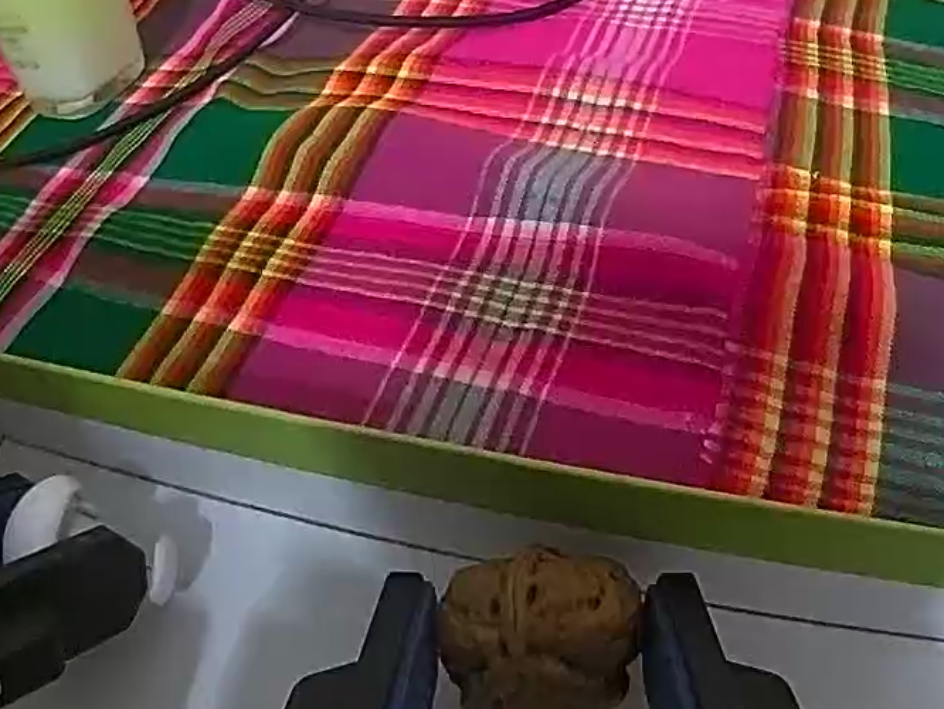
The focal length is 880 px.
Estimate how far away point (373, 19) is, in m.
0.246
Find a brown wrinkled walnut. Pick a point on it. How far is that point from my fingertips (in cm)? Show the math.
Where the fingertips would meet: pixel (537, 623), depth ≈ 12.9 cm
Brown wrinkled walnut: pixel (540, 630), depth ≈ 10.8 cm
Ahead = object depth − fingertip depth = 10.8 − 12.9 = -2.1 cm
Right of the fingertips ≈ 0.0 cm
Down from the fingertips ≈ -0.5 cm
Total distance = √(ahead² + right² + down²) = √((-2.1)² + 0.0² + (-0.5)²) = 2.2 cm
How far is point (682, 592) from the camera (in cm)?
11.2
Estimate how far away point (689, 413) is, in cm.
16.5
